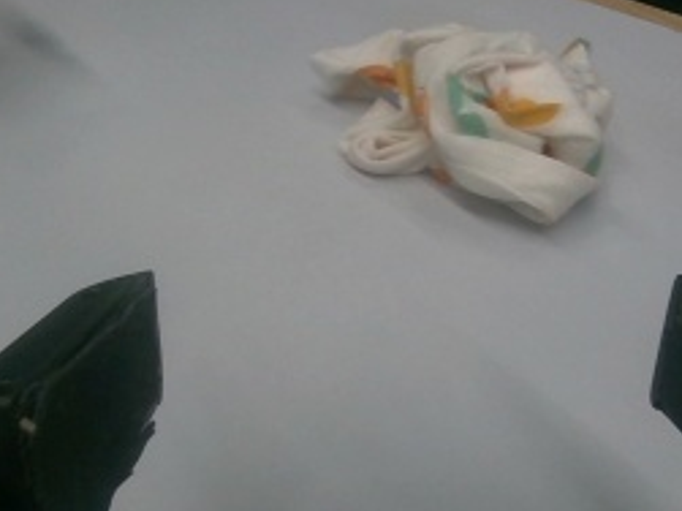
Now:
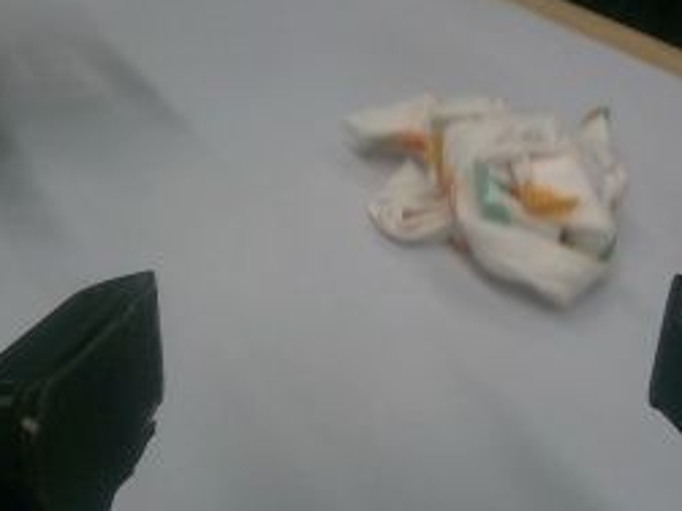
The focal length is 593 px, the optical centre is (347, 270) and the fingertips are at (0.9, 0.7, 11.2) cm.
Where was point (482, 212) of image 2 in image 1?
[457, 126]
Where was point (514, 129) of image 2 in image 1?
[488, 44]
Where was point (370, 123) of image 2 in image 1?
[337, 60]
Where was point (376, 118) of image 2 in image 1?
[342, 55]
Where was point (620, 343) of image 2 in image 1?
[614, 261]
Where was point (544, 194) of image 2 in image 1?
[523, 102]
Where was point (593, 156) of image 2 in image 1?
[574, 71]
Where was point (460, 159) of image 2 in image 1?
[431, 74]
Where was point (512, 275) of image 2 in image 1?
[494, 192]
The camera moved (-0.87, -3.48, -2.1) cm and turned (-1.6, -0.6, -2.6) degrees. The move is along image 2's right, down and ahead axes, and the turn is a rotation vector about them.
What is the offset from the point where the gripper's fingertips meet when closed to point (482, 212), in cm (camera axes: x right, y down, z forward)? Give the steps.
Same point in image 1: (457, 126)
Lens distortion: small
Corrected for the turn = (457, 126) rotated by (1.6, 0.6, 2.6) degrees = (471, 113)
Parallax in y = 113 - 212 = -99 px
Pixels from centre = 113 - 270 = -157 px
Depth = (focal length × move down - pixels from centre × move ahead) / parallax = (593 × (-3.48) - (-157) × (-2.1)) / (-99) = (-2063.64 - 329.7) / (-99) = -2393.34 / (-99) = 24.2 cm
Right of the camera = (x - centre x) × depth / focal length = (482 - 347) × 24.2 / 593 = 5.5 cm
Down from the camera = (y - centre y) × depth / focal length = (212 - 270) × 24.2 / 593 = -2.4 cm
From the fingertips = (right, down, depth) - fingertips = (5.5, -2.4, 24.2) - (0.9, 0.7, 11.2) = (4.6, -3.1, 13.0) cm
Between the fingers? no
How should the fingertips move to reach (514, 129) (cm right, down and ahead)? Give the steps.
Same point in image 1: (488, 44)
Lens distortion: small
Corrected for the turn = (488, 44) rotated by (1.6, 0.6, 2.6) degrees = (507, 31)
Parallax in y = 31 - 129 = -98 px
Pixels from centre = 31 - 270 = -239 px
Depth = (focal length × move down - pixels from centre × move ahead) / parallax = (593 × (-3.48) - (-239) × (-2.1)) / (-98) = (-2063.64 - 501.9) / (-98) = -2565.54 / (-98) = 26.2 cm
Right of the camera = (x - centre x) × depth / focal length = (514 - 347) × 26.2 / 593 = 7.4 cm
Down from the camera = (y - centre y) × depth / focal length = (129 - 270) × 26.2 / 593 = -6.2 cm
From the fingertips = (right, down, depth) - fingertips = (7.4, -6.2, 26.2) - (0.9, 0.7, 11.2) = (6.5, -6.9, 15.0) cm
Between the fingers? no
